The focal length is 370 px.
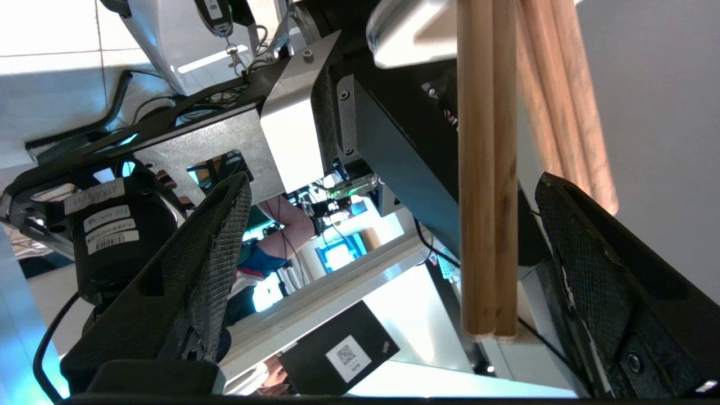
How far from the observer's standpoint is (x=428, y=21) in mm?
85

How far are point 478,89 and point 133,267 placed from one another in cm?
31.3

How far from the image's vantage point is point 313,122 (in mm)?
362

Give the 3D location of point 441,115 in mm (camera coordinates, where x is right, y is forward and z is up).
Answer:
(69, 307, 77)

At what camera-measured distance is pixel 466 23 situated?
7.9 centimetres

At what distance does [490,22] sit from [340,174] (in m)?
0.405

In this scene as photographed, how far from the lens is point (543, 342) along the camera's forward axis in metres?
0.274

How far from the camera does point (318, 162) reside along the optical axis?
0.419 m

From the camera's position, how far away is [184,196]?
1.214 ft

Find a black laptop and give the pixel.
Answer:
(337, 352)

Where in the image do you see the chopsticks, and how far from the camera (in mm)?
(487, 197), 82 mm

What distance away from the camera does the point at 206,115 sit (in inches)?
12.51

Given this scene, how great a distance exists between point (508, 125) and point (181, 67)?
26.25 inches

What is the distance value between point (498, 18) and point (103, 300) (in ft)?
1.144

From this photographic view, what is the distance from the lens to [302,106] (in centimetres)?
33.6

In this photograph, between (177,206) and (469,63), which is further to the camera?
(177,206)

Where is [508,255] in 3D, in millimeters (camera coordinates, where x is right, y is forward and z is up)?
(34, 84, -11)

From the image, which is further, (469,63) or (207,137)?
(207,137)

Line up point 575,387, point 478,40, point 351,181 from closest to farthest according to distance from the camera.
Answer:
point 478,40 → point 575,387 → point 351,181
